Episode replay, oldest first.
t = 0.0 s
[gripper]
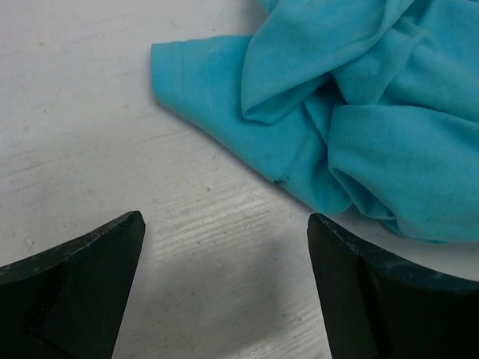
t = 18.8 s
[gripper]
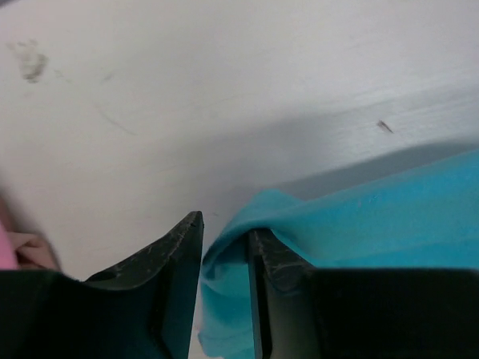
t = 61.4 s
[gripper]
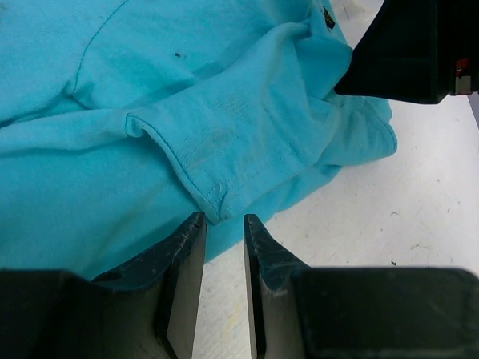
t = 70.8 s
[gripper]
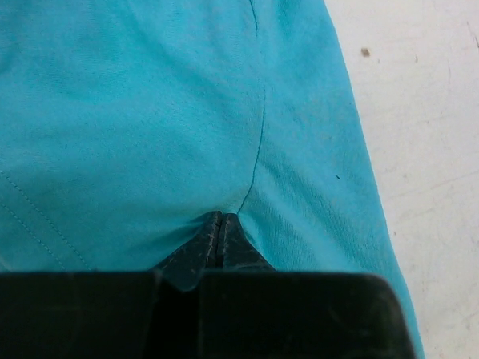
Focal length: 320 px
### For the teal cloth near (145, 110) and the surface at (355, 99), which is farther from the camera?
the surface at (355, 99)

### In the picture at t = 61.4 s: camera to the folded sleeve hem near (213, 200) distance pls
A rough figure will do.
approximately 6 in

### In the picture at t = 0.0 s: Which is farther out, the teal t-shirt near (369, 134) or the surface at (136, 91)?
the surface at (136, 91)

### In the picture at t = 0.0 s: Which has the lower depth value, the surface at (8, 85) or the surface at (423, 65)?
the surface at (423, 65)

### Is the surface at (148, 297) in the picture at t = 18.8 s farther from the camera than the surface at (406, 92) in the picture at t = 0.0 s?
no

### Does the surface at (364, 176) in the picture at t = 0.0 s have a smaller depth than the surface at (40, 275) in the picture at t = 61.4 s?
no

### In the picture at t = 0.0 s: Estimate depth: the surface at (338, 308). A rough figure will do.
approximately 4 in

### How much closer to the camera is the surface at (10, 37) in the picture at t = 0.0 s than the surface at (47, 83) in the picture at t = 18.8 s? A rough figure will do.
2 in

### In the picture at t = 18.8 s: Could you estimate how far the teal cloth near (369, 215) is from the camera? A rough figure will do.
approximately 7 in

